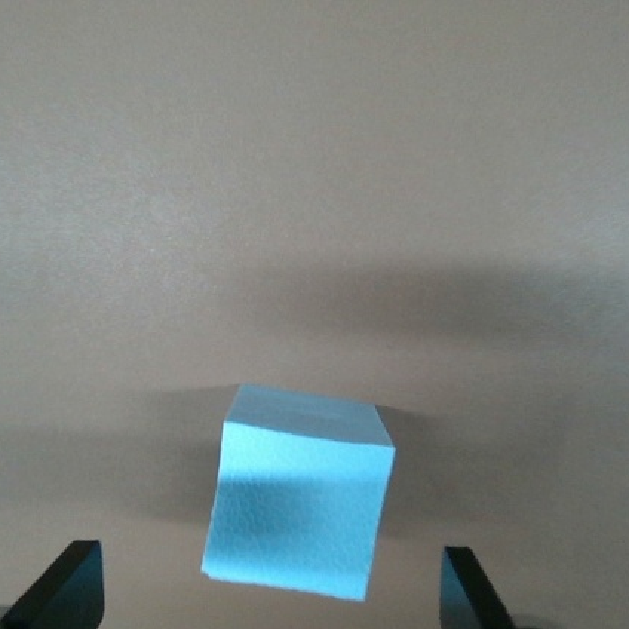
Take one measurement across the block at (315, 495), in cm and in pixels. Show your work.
Actual size ≈ 5.7 cm
Edge pixels: (217, 480), (382, 506)
Apparent size = √((382 - 217)² + (506 - 480)²) = 167 px
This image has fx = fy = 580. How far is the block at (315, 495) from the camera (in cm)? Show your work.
Depth = focal length · actual size / apparent size = 580 · 5.7 / 167 = 19.8 cm
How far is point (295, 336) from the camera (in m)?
0.25
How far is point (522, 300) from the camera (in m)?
0.25
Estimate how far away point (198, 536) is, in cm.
26.4
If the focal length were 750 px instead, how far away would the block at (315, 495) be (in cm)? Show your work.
Depth = focal length · actual size / apparent size = 750 · 5.7 / 167 = 25.6 cm
